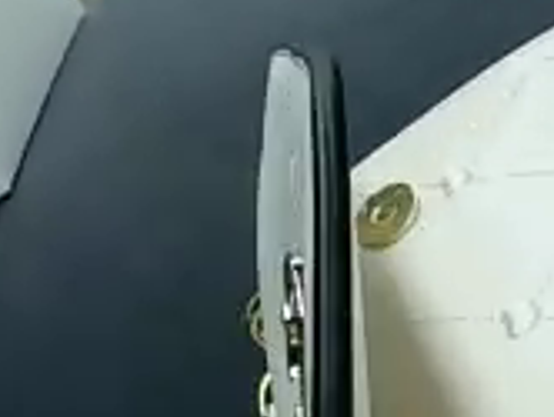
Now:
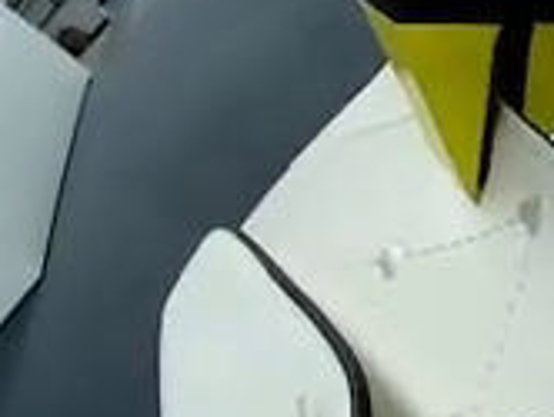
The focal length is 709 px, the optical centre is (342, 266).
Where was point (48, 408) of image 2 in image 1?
[3, 326]
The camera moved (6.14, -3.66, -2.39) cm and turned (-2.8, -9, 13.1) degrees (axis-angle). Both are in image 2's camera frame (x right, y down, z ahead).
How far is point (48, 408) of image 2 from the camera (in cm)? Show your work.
Same point in image 1: (3, 326)
Lens distortion: too large to triangulate
Depth by eye ~ 38.1 cm
